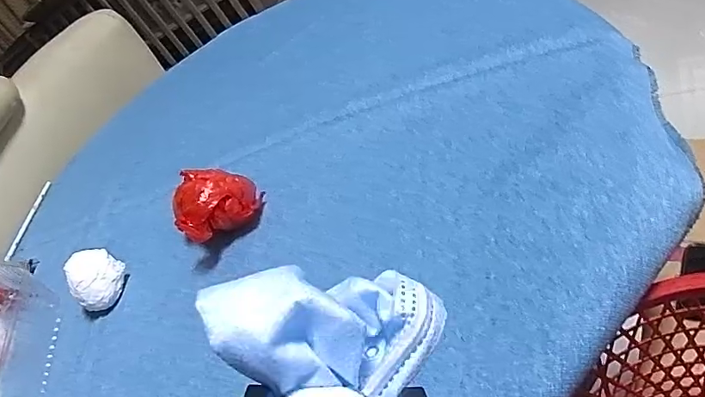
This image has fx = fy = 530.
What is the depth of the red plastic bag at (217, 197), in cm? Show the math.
Actual span: about 4.7 cm
Endpoints: (217, 170), (217, 232)
Span in the image = 232 - 170 = 62 px
Depth = focal length * actual span / span in the image = 530 * 4.7 / 62 = 40.2 cm
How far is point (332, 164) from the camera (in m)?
0.407
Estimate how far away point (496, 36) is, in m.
0.411
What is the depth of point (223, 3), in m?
2.065
